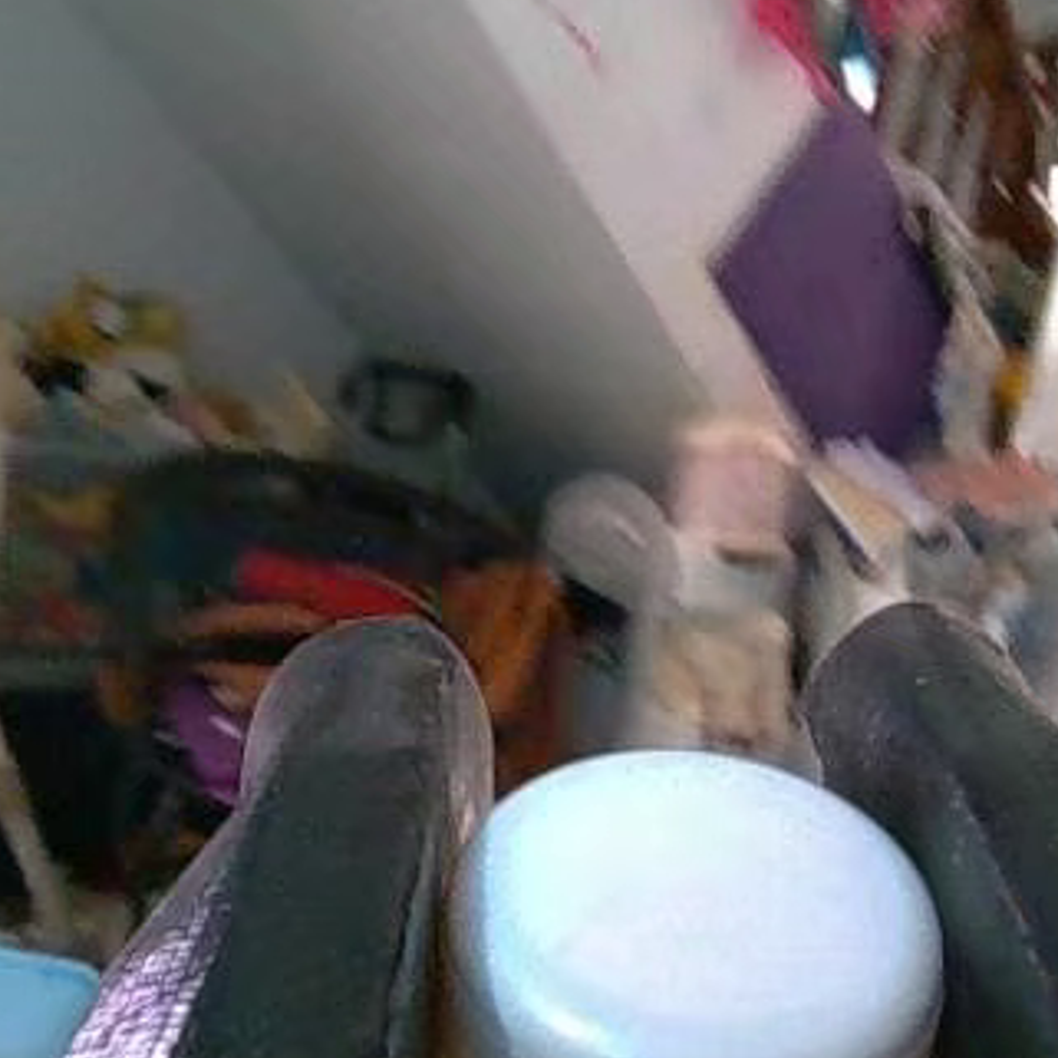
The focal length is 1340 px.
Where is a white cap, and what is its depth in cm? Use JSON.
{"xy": [690, 947], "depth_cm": 6.9}
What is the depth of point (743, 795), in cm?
8.0
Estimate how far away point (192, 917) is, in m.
0.061
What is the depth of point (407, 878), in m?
0.067
